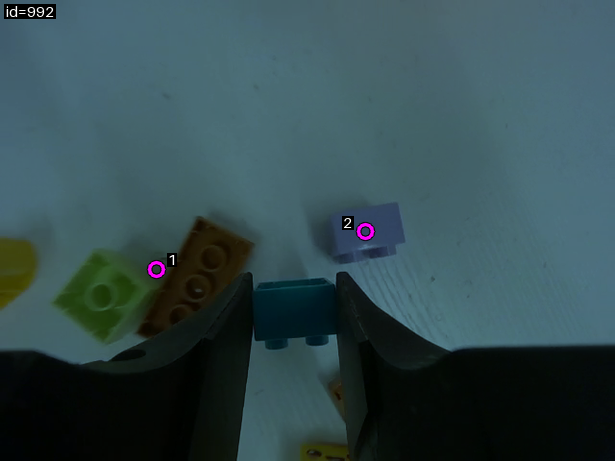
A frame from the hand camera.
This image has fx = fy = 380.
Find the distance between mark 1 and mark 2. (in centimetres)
10.9
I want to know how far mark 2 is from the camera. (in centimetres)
17.3
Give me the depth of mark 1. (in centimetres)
19.6
